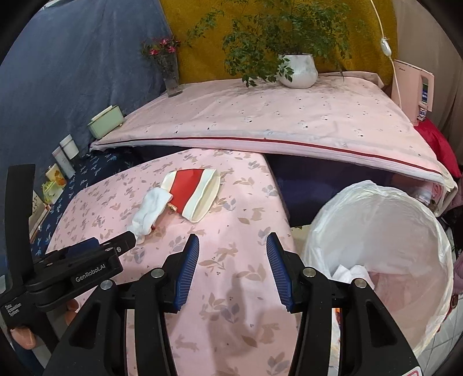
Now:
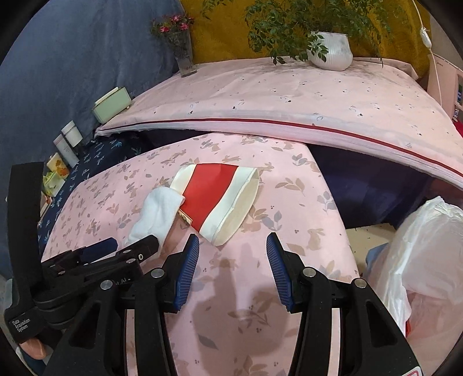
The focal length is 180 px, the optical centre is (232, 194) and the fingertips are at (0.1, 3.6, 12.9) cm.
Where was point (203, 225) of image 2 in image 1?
[183, 210]
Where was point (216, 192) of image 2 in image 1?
[190, 188]
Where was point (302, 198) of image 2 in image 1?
[251, 190]
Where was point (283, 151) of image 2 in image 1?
[242, 159]
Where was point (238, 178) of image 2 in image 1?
[204, 177]
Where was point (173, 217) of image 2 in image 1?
[163, 207]
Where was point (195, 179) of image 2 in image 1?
[177, 181]
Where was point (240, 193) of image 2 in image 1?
[206, 186]
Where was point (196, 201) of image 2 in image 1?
[178, 195]
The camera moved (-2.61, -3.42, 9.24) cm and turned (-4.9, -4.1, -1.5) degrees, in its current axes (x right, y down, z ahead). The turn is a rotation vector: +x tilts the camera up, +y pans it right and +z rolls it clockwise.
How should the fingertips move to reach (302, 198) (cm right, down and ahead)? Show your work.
Match in image 1: (251, 190)
Lens distortion: too large to triangulate
Depth ≈ 18.5 cm
Right of the camera ≈ 7.6 cm
Down from the camera ≈ 0.5 cm
Offset = (right, down, depth) - fingertips = (7.6, 0.5, 18.5) - (0.1, 3.6, 12.9) = (7.5, -3.1, 5.6) cm
Would closing now pinch that exact spot? no
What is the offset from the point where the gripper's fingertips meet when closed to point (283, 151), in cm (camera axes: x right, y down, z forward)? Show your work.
Match in image 1: (242, 159)
Lens distortion: small
With the camera's turn undone = (242, 159) rotated by (4.9, 4.1, 1.5) degrees = (256, 143)
Shift in x = 256 - 283 = -27 px
Pixels from centre = 256 - 232 = 24 px
Depth = (focal length × move right - pixels from centre × move ahead) / shift = (180 × (-2.61) - 24 × 9.24) / (-27) = (-469.8 - 221.76) / (-27) = -691.56 / (-27) = 25.6 cm
Right of the camera ≈ 7.5 cm
Down from the camera ≈ -6.5 cm
Offset = (right, down, depth) - fingertips = (7.5, -6.5, 25.6) - (0.1, 3.6, 12.9) = (7.4, -10.1, 12.7) cm
Would closing now pinch that exact spot? no
